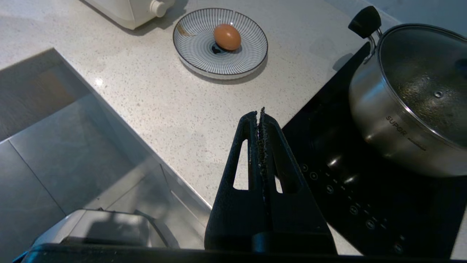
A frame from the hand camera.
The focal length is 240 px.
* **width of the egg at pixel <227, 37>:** 5.7 centimeters
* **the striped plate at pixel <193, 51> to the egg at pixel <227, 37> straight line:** 6.9 centimeters
